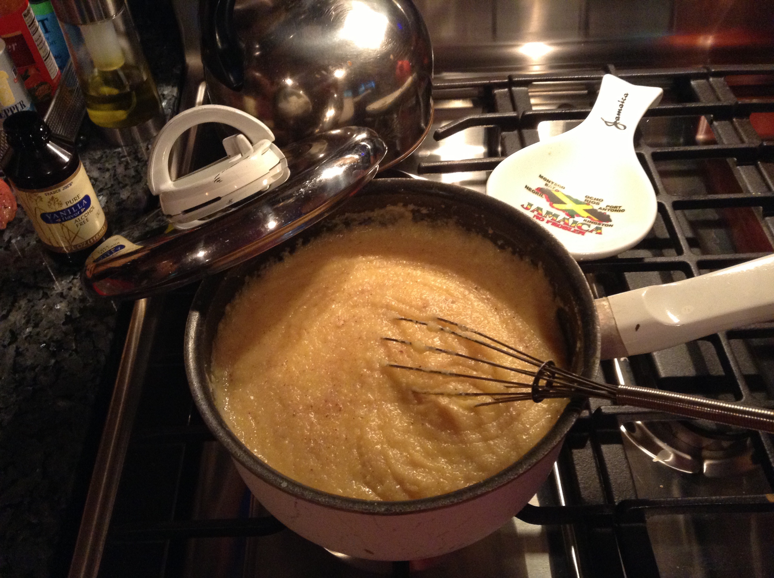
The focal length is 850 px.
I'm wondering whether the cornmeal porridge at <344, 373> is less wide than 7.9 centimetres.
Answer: No.
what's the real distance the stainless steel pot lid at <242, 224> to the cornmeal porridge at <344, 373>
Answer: 10.2 centimetres.
